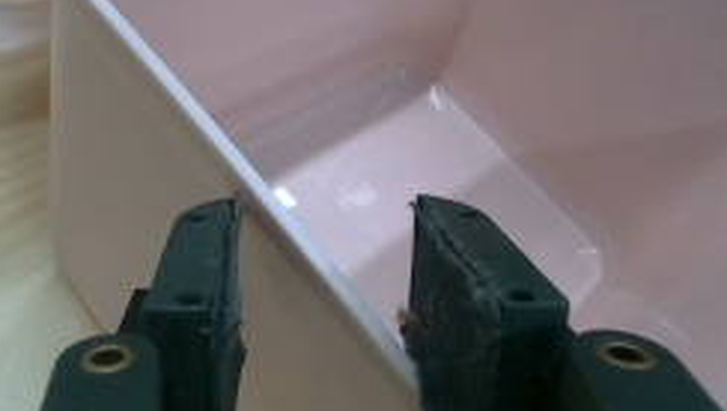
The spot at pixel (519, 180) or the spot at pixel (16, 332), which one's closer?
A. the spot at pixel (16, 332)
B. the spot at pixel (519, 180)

A

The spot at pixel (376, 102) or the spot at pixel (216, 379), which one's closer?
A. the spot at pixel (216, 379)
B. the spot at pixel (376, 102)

A

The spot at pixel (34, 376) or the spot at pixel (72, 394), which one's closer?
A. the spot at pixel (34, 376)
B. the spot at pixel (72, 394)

B

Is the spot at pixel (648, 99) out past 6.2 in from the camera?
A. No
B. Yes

B

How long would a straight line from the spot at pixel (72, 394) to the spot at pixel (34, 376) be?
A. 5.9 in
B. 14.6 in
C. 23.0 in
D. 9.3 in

A

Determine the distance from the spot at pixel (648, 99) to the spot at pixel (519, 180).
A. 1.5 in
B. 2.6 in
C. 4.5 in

B

